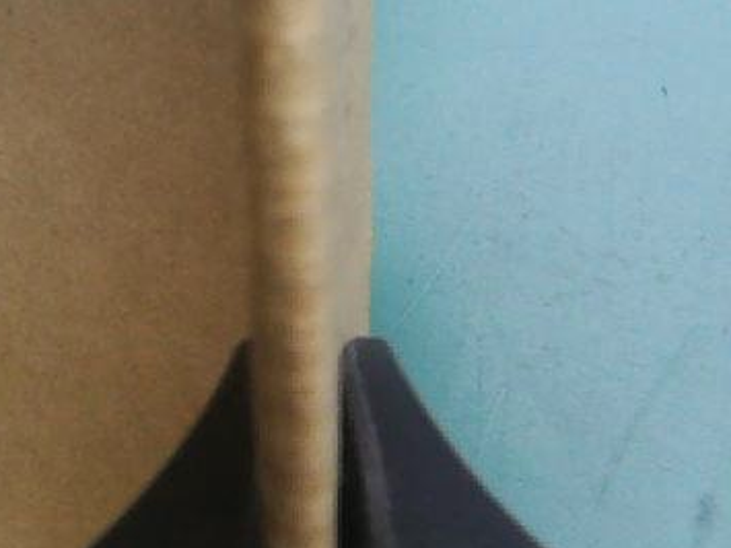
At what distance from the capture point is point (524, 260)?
36.9cm

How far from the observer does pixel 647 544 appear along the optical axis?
0.351 m

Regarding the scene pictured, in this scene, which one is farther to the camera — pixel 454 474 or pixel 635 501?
pixel 635 501

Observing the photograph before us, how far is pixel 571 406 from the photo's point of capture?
35.9 centimetres

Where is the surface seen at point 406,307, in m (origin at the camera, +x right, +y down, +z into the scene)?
(0.015, 0.012, 0.368)

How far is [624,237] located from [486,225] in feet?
0.157

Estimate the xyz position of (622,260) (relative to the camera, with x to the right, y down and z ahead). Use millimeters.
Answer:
(90, -5, 367)

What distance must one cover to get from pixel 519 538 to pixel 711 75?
33.0 cm

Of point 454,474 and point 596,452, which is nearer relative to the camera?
point 454,474

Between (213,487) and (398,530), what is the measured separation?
16mm

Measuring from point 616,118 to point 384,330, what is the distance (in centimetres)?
11.5

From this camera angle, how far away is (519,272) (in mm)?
368

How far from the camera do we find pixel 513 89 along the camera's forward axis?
1.248 ft

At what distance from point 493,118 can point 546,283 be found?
0.064 metres

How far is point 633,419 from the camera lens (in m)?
0.357

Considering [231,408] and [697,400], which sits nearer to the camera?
[231,408]

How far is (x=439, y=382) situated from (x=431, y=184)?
71 mm

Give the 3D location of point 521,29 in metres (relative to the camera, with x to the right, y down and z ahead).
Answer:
(0.060, -0.093, 0.384)

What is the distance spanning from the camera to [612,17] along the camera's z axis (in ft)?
1.256

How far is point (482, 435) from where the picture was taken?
1.179ft

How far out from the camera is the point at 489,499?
91mm
